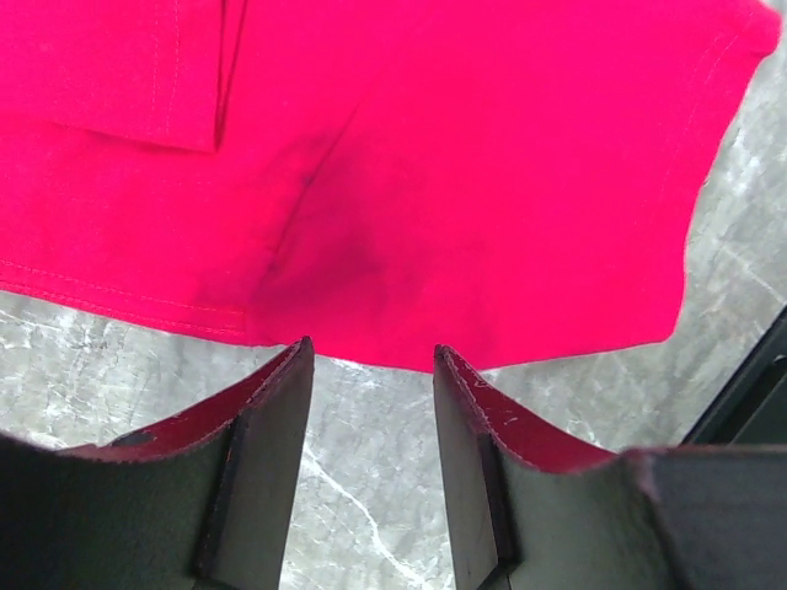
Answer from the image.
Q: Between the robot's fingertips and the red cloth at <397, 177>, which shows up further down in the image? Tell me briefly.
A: In the image, the robot's fingertips appear further down.
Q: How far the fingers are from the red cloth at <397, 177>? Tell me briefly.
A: The red cloth at <397, 177> sits 7.4 cm from the gripper's fingertips.
